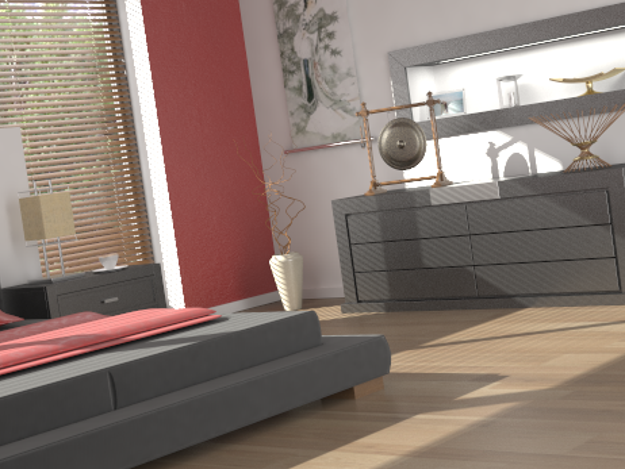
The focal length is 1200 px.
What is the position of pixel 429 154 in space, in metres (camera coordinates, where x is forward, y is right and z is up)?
(6.60, 0.65, 0.44)

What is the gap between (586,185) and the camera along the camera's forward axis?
5.37 m

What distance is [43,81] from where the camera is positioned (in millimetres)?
6563

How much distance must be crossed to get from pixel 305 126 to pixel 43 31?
5.30 feet

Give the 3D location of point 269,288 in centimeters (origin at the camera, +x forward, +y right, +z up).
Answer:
(743, -26, -33)

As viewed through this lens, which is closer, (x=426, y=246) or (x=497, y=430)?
(x=497, y=430)

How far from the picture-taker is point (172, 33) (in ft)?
22.8

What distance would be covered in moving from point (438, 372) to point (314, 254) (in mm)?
2977

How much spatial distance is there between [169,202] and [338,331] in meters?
1.61

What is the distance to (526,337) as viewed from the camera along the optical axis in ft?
15.9

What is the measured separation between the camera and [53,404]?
3320mm

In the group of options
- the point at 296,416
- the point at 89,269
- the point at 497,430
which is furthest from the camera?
the point at 89,269

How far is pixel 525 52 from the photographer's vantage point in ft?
21.0

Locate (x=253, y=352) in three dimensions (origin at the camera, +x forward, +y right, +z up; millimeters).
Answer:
(3909, -191, -382)

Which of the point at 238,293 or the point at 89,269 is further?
the point at 238,293

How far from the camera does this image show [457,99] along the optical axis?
6590mm

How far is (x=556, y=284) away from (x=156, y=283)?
1.98m

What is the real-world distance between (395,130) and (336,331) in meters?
1.19

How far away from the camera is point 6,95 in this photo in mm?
6292

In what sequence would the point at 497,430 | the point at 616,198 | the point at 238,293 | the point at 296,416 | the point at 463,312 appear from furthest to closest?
the point at 238,293 > the point at 463,312 > the point at 616,198 > the point at 296,416 > the point at 497,430

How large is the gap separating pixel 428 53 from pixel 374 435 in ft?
11.2

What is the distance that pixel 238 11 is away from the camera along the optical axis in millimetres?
7382

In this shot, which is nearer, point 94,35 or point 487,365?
point 487,365
